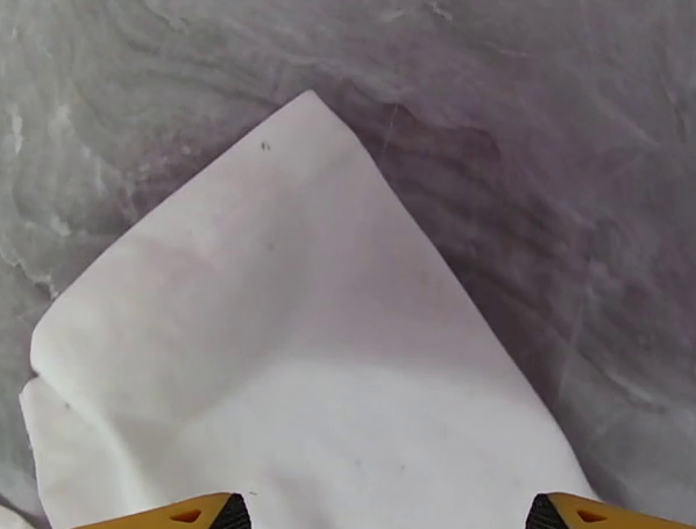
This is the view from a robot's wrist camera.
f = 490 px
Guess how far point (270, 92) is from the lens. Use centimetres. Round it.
14 cm

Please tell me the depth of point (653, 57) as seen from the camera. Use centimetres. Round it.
12 cm

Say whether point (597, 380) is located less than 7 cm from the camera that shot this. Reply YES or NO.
NO

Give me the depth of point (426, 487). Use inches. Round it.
5 in

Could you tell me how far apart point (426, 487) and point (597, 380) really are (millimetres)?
58 mm

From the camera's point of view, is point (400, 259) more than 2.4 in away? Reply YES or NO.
YES

